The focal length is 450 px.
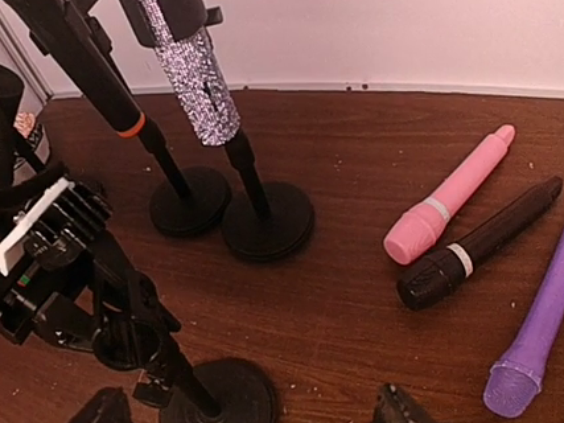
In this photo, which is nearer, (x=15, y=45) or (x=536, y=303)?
(x=536, y=303)

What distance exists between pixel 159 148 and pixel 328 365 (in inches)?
11.47

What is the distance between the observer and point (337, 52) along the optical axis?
0.635 m

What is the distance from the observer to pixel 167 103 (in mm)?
728

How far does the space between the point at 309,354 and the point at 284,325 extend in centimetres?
4.2

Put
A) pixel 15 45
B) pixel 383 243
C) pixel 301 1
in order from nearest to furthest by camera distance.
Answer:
pixel 383 243, pixel 301 1, pixel 15 45

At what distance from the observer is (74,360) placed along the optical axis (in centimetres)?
46.6

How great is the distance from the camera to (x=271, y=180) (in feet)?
1.876

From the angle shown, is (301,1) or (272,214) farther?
(301,1)

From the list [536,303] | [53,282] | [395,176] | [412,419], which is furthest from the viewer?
[395,176]

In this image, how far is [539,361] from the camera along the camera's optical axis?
328 mm

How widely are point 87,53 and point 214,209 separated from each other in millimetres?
258

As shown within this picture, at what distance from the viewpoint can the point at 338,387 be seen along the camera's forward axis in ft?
1.310

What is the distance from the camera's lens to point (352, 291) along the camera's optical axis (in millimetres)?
457

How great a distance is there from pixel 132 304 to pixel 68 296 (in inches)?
1.54

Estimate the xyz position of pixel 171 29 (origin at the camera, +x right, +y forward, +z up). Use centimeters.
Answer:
(-7.0, 26.2, 11.5)

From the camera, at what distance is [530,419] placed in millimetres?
336

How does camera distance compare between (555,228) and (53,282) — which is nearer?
(53,282)

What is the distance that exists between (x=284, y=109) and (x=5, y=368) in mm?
532

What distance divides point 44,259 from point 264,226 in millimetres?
330

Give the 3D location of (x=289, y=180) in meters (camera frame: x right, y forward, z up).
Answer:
(0.010, 0.565, 0.039)

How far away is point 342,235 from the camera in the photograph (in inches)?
19.66

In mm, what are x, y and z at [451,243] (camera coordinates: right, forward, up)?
(168, 426, -34)
